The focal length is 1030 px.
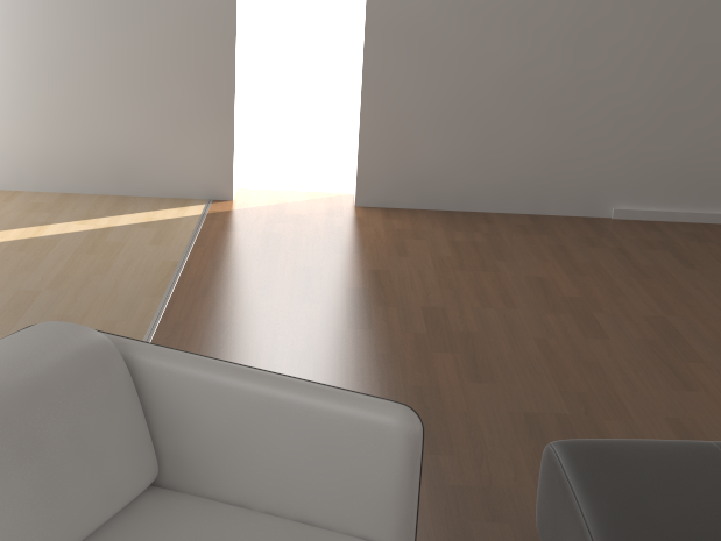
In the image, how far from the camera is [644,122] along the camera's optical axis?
5.84m

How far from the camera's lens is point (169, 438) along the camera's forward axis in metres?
2.21

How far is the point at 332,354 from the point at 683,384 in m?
1.29

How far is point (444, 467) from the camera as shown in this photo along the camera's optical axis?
3.13 meters

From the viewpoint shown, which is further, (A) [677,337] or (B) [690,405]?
(A) [677,337]

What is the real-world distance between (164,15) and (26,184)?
4.13 feet

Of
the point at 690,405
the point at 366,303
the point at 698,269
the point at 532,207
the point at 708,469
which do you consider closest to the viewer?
the point at 708,469

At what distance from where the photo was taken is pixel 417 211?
5919mm

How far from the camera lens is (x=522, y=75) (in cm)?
573

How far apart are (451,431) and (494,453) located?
7.1 inches

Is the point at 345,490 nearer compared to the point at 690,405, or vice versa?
the point at 345,490

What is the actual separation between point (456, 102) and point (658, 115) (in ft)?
3.80

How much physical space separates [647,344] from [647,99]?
212 cm

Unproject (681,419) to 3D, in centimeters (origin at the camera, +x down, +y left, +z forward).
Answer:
(50, -109, 353)

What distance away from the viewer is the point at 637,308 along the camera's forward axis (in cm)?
455

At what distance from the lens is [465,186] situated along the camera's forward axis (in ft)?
19.4

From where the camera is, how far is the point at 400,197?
19.5 ft

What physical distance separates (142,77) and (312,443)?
13.2 feet

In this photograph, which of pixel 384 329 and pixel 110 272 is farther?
pixel 110 272

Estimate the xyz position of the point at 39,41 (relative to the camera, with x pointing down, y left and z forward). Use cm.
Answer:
(-125, 176, 561)

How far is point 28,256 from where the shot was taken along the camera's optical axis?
478 centimetres

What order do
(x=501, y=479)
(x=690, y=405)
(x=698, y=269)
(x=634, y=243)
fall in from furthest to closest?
(x=634, y=243)
(x=698, y=269)
(x=690, y=405)
(x=501, y=479)

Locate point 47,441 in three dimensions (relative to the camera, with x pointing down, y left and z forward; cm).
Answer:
(32, 58, 193)
